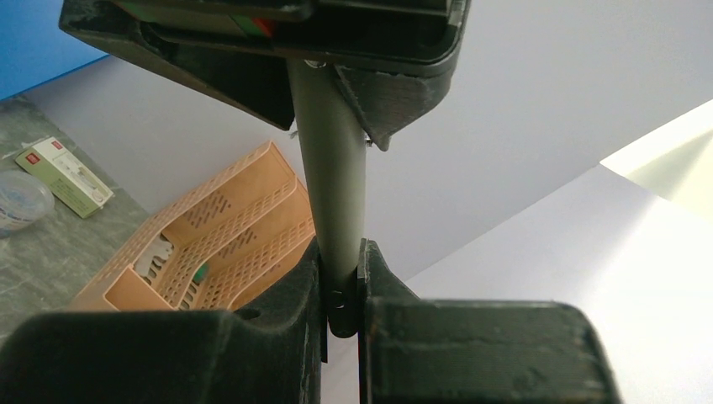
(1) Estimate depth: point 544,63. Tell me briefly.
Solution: 28.2 in from the camera.
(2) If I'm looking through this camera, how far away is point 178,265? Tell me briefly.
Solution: It's roughly 24.5 in from the lens.
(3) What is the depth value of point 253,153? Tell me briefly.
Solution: Maybe 25.8 in.
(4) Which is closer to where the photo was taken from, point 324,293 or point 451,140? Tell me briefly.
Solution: Looks like point 324,293.
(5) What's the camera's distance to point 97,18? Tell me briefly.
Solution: Around 3.0 in.
